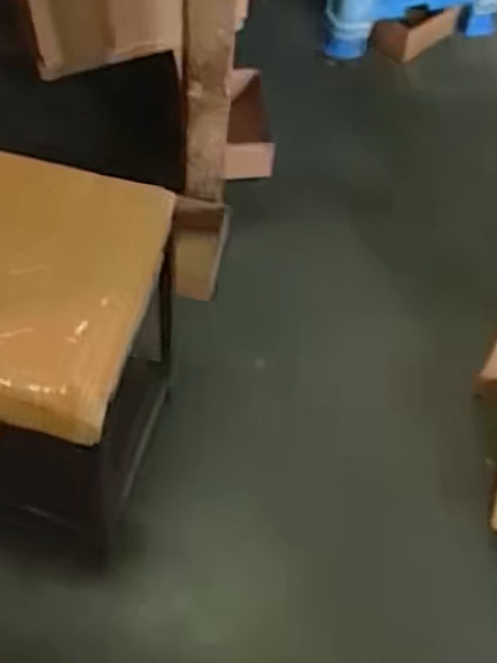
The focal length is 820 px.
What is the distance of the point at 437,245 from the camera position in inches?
57.16

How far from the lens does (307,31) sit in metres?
1.502

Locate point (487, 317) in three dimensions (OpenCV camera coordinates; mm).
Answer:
(386, -31, 1410)

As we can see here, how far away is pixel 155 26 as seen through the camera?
1225 mm

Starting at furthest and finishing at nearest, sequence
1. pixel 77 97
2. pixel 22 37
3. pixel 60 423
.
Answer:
pixel 77 97 > pixel 22 37 > pixel 60 423

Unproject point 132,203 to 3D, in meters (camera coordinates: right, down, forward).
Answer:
(-0.121, -0.133, 0.836)

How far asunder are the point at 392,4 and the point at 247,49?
0.284 metres

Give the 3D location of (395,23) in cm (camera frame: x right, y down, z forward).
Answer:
(26.9, -55.8, 144.7)

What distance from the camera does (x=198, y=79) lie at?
42.28 inches

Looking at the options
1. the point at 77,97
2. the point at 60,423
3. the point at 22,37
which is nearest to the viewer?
the point at 60,423

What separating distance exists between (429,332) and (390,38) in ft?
1.778

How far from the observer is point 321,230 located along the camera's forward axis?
57.19 inches

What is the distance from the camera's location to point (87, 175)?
2.798 ft

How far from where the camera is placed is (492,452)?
125.5cm

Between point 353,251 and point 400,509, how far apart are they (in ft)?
1.394

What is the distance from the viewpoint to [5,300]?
31.30 inches

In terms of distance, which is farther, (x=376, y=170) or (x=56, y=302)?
(x=376, y=170)

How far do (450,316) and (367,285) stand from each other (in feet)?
0.462

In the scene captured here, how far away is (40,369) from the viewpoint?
0.780m

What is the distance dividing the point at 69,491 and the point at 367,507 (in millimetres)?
486

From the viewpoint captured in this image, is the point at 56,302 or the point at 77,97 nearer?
the point at 56,302

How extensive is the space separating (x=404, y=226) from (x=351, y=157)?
0.511 feet
